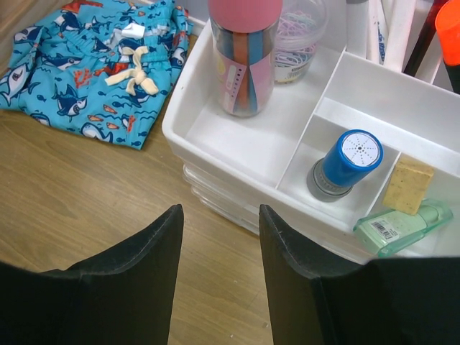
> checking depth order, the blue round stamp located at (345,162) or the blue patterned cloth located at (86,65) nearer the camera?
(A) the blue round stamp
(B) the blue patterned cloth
A
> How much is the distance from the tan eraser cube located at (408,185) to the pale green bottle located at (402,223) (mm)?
25 millimetres
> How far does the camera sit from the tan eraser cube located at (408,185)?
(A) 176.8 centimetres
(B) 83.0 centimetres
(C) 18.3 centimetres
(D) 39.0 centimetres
C
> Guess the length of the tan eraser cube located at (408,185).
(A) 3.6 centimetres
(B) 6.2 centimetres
A
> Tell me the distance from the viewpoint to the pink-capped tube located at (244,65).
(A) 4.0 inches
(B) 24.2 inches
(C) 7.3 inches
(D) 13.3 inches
C
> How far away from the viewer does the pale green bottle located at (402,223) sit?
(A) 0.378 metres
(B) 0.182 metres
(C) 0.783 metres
B
